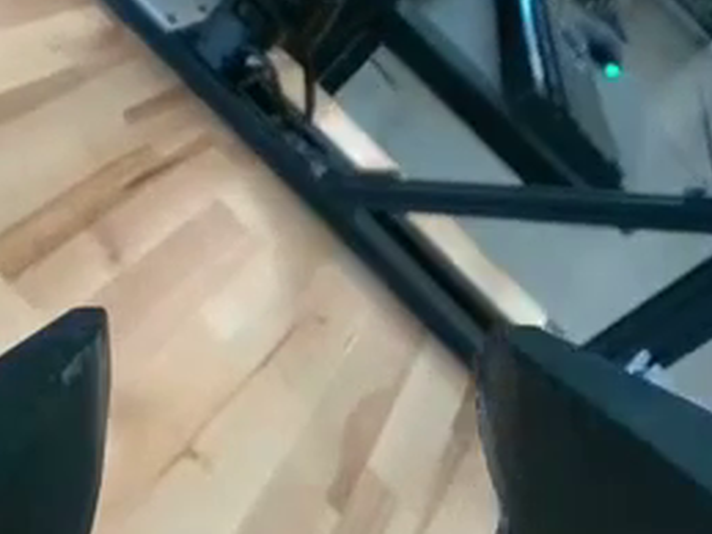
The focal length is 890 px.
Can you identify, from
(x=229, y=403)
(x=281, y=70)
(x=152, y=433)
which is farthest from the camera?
(x=281, y=70)

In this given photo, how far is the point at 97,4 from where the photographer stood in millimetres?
626

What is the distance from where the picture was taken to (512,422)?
100 mm

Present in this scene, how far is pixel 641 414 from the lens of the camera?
84mm

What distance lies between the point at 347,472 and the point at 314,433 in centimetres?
2.9

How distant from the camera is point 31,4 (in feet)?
1.872

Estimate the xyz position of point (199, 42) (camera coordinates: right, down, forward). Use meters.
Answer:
(-0.117, -0.166, 0.644)

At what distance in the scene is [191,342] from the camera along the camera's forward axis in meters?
0.494

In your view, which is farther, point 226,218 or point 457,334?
point 457,334

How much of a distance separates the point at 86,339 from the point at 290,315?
480 millimetres

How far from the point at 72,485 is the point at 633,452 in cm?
5.1

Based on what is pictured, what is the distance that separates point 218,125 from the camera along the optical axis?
0.643 meters

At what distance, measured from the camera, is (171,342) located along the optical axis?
1.585ft

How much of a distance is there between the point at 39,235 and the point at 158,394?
0.106 m

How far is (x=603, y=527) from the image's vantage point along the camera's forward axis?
8.5 centimetres

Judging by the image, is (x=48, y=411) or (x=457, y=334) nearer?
(x=48, y=411)

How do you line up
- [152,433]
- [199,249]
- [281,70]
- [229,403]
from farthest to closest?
[281,70], [199,249], [229,403], [152,433]

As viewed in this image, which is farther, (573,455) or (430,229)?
(430,229)

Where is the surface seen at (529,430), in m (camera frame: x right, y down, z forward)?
(0.017, 0.017, 0.096)

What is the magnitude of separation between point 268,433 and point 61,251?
150 millimetres

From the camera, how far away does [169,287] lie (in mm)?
508

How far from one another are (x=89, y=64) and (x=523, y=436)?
54.1 cm

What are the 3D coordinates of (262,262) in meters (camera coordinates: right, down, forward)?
(-0.063, -0.003, 0.583)
